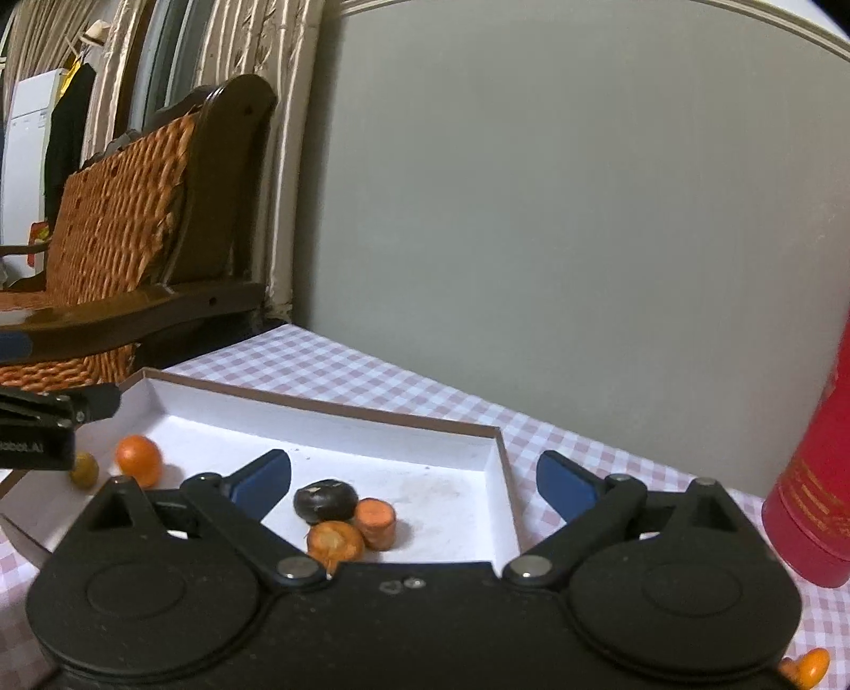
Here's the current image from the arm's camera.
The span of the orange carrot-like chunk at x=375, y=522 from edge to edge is 0.03 m.
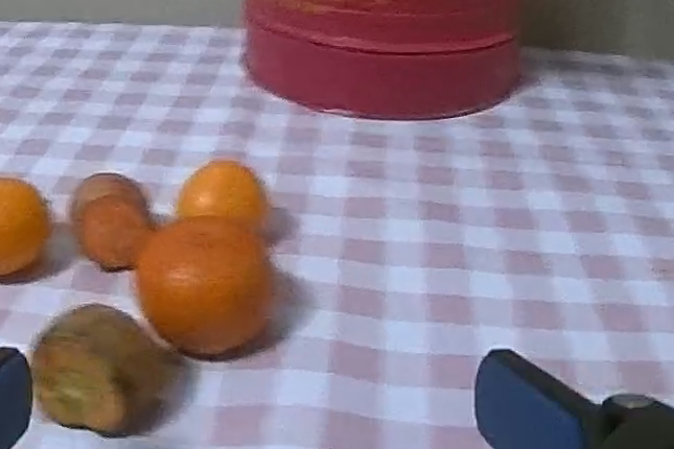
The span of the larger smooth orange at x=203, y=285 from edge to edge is 0.04 m.
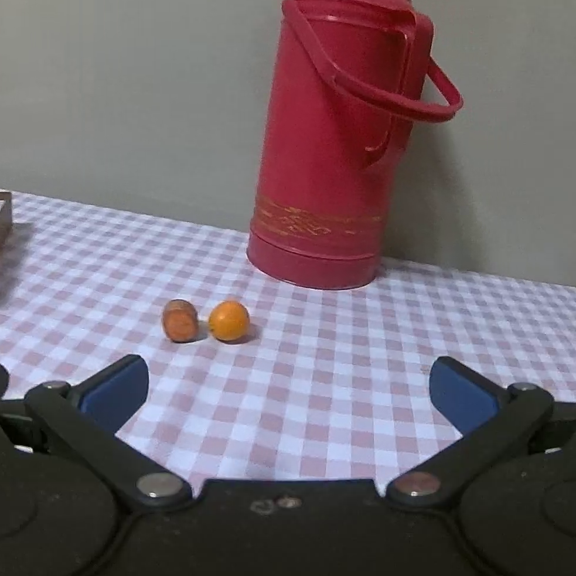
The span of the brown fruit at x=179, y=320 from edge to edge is 0.03 m.
